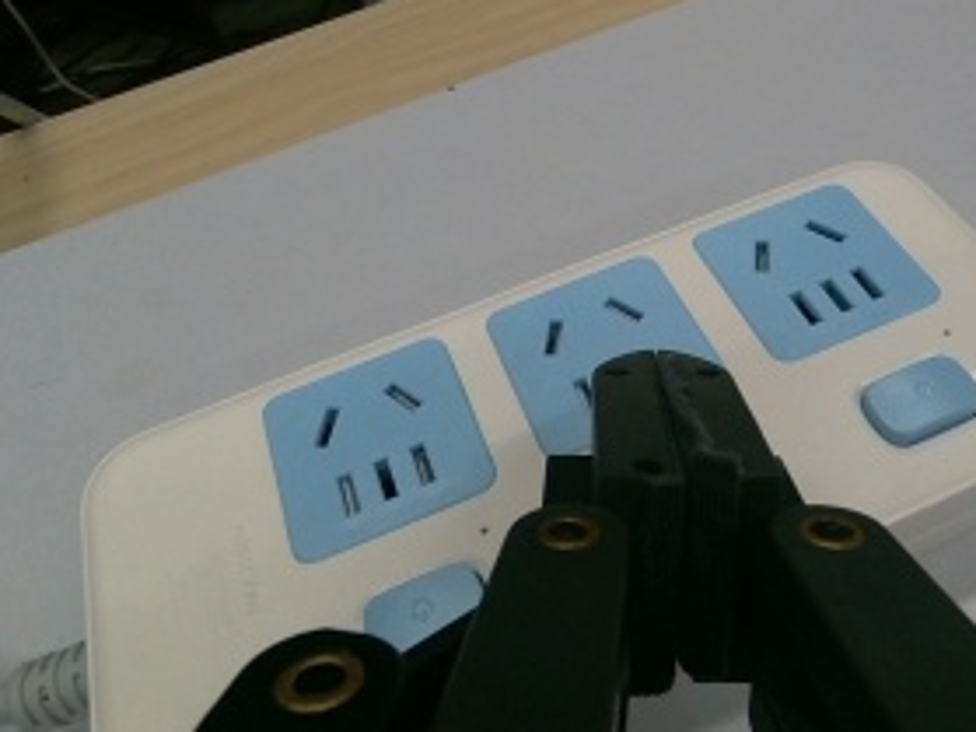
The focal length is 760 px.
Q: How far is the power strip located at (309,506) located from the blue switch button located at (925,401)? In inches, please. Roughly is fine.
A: About 4 in.
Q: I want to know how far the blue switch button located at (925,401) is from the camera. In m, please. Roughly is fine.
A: About 0.12 m.
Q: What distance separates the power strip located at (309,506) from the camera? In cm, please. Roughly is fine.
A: About 12 cm.
